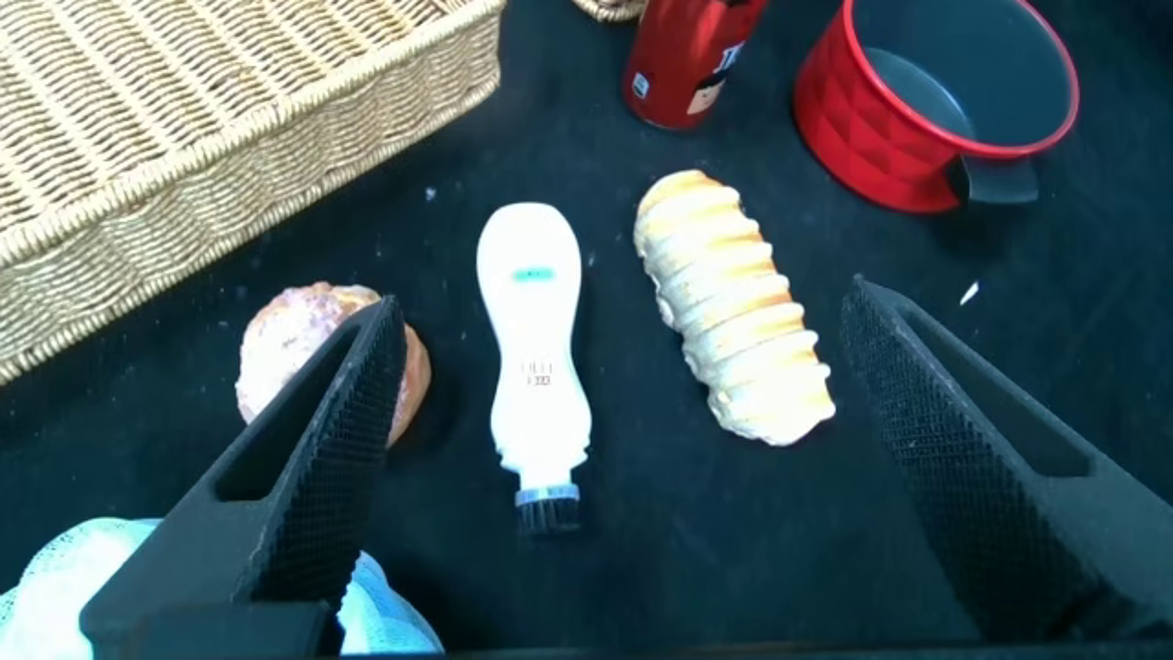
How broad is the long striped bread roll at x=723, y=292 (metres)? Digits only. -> 0.059
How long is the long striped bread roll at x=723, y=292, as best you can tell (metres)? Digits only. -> 0.144
